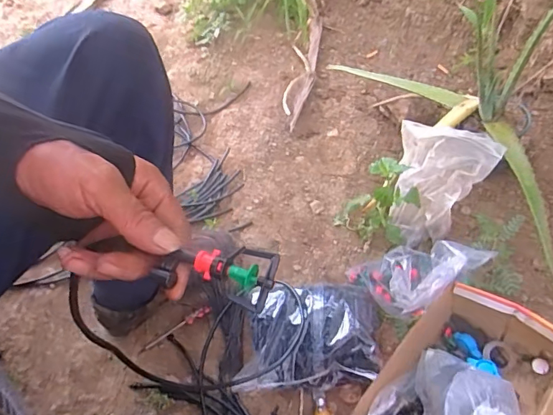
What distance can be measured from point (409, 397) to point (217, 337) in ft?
1.006

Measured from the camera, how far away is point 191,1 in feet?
4.336

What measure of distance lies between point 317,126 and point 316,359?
22.12 inches

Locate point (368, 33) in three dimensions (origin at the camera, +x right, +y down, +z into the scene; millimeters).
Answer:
(249, -469, 1232)

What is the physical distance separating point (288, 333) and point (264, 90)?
650mm

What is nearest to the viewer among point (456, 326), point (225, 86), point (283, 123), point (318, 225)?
point (456, 326)

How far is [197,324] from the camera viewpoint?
0.765 m

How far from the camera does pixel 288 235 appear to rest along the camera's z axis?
0.868 metres

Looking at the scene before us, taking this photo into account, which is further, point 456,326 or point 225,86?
point 225,86

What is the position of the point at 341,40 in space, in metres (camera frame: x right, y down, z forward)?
(0.179, -0.460, 1.259)

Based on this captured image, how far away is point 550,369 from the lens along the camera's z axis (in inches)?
24.76

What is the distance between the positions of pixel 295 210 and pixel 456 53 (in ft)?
1.967

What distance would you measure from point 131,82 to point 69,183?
0.858 ft

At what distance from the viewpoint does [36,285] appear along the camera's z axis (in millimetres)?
825

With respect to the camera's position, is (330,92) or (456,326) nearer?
(456,326)

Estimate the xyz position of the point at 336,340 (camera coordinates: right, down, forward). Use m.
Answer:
(0.087, 0.193, 0.663)

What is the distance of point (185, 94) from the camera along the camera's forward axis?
1.141 metres

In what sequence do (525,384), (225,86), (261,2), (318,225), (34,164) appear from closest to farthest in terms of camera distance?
(34,164), (525,384), (318,225), (225,86), (261,2)

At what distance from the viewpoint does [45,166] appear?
262 mm

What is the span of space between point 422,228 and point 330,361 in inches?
12.34

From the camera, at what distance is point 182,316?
76.8 cm

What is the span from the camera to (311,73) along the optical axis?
113.0 cm
